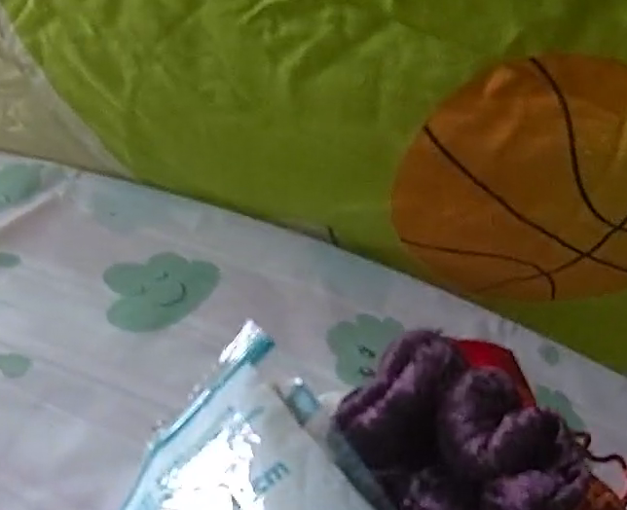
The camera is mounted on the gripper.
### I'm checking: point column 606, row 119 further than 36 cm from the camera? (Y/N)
N.

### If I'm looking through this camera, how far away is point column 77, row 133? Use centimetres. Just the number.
29.7

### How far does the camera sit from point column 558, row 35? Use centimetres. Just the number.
22.5

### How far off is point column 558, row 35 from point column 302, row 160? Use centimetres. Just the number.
13.1

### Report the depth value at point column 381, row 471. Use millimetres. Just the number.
118

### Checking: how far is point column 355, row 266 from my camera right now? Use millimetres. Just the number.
310

